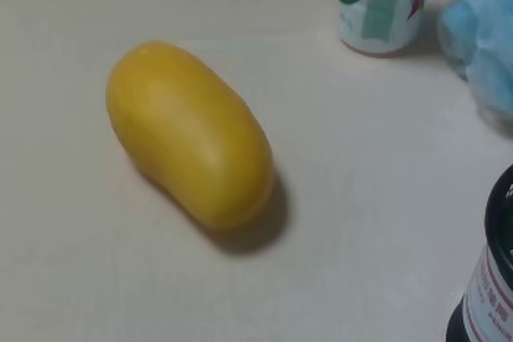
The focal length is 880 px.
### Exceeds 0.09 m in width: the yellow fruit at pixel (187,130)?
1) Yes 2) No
2) No

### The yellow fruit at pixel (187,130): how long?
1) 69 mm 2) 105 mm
2) 105 mm

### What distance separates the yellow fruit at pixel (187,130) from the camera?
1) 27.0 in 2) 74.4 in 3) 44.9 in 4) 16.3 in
4) 16.3 in

